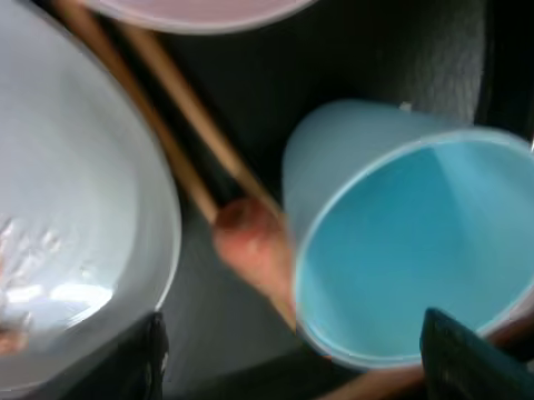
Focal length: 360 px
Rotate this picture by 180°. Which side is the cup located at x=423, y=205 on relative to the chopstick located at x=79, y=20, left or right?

left

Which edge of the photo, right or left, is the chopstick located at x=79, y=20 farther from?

right

